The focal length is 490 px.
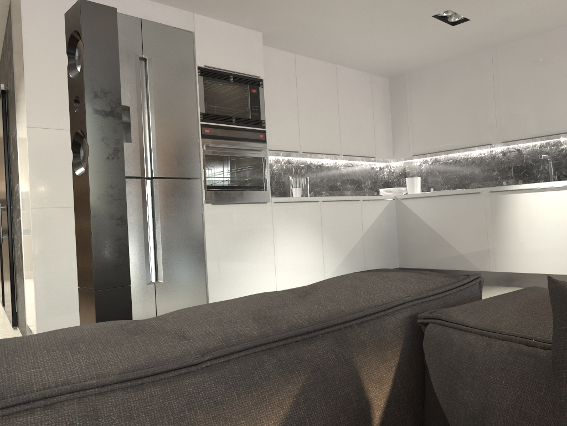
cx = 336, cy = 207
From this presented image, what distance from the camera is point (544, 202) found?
14.9 ft

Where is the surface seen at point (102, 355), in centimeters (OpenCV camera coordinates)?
(-25, 15, 51)

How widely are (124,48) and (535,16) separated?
3500 mm

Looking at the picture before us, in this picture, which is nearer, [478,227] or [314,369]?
[314,369]

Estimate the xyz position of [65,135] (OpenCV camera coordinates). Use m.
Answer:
(-1.79, -0.48, 3.20)

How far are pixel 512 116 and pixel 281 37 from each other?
250cm

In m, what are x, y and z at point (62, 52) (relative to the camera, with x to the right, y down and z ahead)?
(-1.81, -1.02, 3.22)

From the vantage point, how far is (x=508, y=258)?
15.7 feet

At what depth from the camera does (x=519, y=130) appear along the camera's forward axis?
5.04m

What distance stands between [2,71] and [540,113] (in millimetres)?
5184

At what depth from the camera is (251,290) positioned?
420 cm

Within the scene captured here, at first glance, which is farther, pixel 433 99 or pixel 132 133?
pixel 433 99

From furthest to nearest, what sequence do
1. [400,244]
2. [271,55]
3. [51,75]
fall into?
[400,244]
[271,55]
[51,75]

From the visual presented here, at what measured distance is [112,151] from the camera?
100 centimetres

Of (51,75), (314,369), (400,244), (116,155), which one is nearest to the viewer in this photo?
(314,369)

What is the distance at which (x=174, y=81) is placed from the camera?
3.78 metres

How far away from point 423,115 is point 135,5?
340 cm

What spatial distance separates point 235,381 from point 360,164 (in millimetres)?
5746

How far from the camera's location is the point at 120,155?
3.32 ft

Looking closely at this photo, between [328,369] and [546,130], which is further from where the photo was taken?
[546,130]

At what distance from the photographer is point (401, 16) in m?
4.24

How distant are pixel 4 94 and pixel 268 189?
2398mm

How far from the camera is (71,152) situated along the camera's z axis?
3.22 meters
